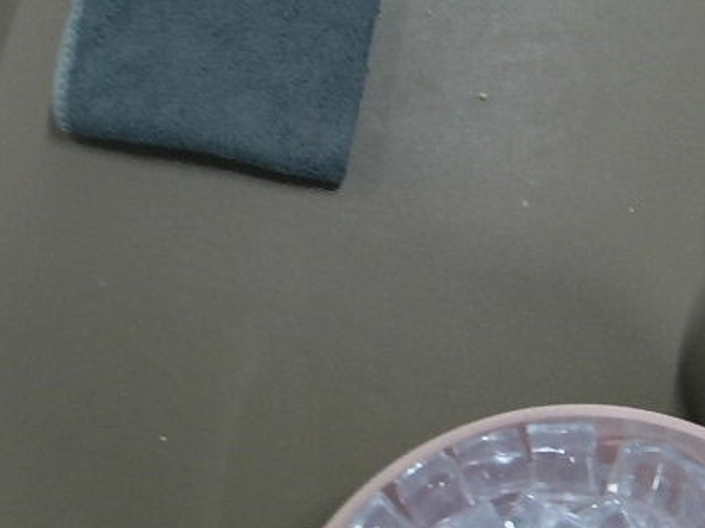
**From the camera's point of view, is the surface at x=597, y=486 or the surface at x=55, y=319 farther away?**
surface at x=55, y=319

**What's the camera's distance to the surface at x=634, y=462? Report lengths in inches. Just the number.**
10.3

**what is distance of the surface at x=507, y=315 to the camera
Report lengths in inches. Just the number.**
13.2

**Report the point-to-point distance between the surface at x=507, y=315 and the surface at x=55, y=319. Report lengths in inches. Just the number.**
7.4

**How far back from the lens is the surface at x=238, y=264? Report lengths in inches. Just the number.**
12.8

